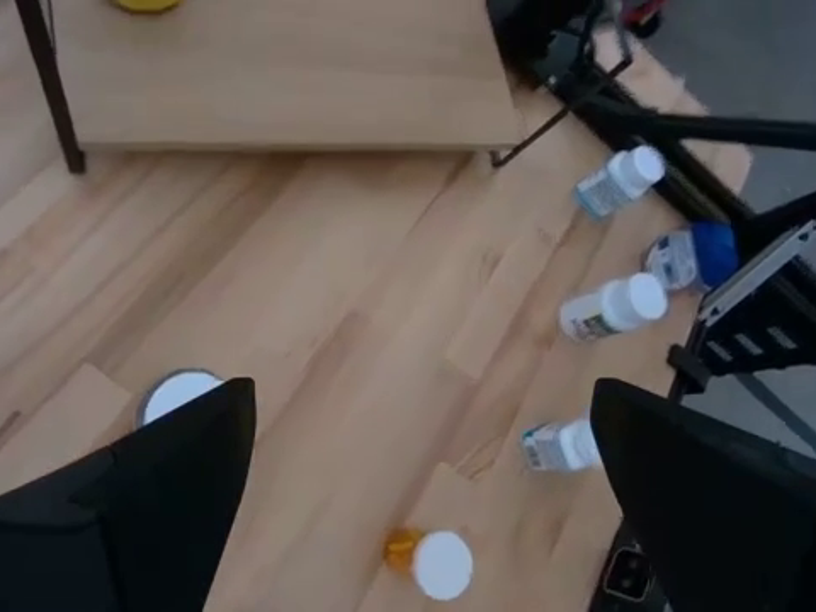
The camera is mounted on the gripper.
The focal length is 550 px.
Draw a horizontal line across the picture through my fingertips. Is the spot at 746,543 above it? no
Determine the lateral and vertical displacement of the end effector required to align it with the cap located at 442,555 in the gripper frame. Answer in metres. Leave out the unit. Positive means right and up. (+0.033, -0.242)
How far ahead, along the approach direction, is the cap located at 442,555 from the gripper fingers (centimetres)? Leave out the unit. 21.3
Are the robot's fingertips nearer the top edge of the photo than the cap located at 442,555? yes
